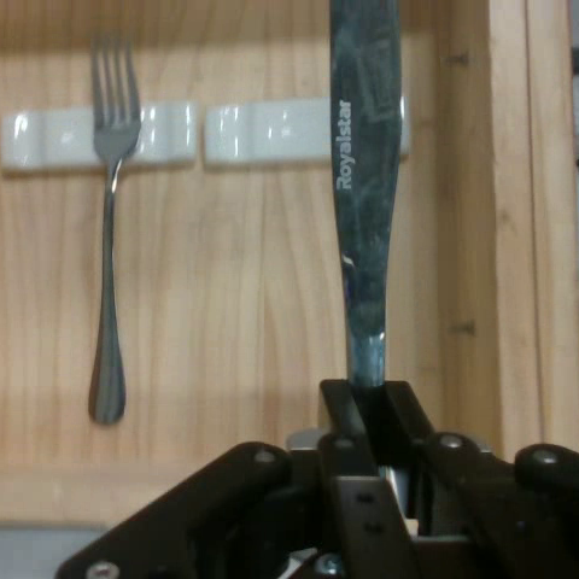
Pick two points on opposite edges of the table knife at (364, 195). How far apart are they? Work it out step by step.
Physical size ≈ 1.5 cm
Edge pixels: (334, 195), (395, 195)
Apparent size = 395 - 334 = 61 px
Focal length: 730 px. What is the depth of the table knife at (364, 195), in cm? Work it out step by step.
Distance from the camera = focal length · physical size / apparent size = 730 · 1.5 / 61 = 18.0 cm
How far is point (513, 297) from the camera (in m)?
0.31
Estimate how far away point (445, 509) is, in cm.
12.5
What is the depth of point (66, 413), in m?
0.41
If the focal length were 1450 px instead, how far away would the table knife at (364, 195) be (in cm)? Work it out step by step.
Distance from the camera = focal length · physical size / apparent size = 1450 · 1.5 / 61 = 35.7 cm
